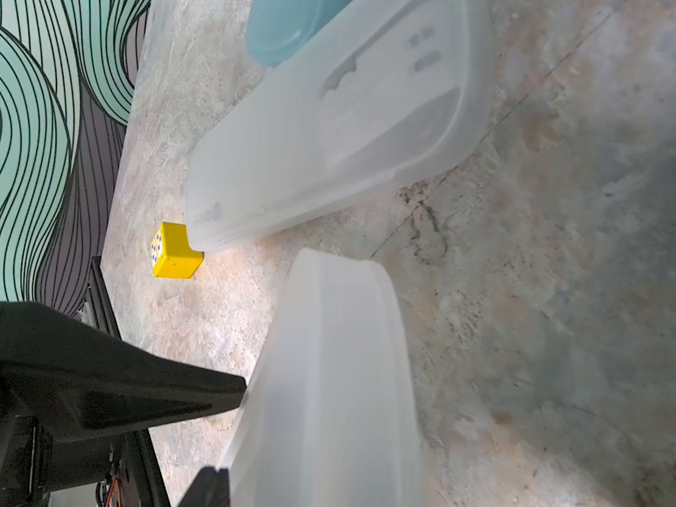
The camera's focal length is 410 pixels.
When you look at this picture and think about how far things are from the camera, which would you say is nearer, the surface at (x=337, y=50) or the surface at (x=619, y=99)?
the surface at (x=619, y=99)
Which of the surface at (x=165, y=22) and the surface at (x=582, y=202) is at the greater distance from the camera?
the surface at (x=165, y=22)
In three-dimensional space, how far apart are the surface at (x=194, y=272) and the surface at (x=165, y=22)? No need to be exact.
approximately 29 centimetres
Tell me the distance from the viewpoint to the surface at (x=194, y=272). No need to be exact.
approximately 30 centimetres
